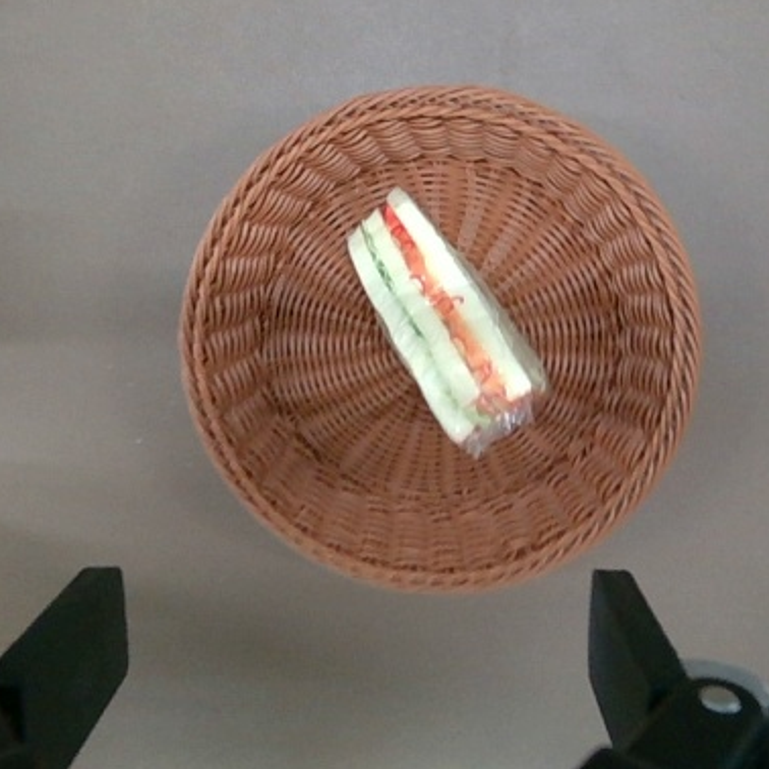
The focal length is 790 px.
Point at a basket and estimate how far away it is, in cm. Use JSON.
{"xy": [257, 422], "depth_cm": 48.3}
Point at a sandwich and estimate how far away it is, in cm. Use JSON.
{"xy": [446, 324], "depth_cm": 39.4}
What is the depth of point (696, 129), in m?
0.47
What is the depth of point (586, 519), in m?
0.47
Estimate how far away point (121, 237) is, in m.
0.49
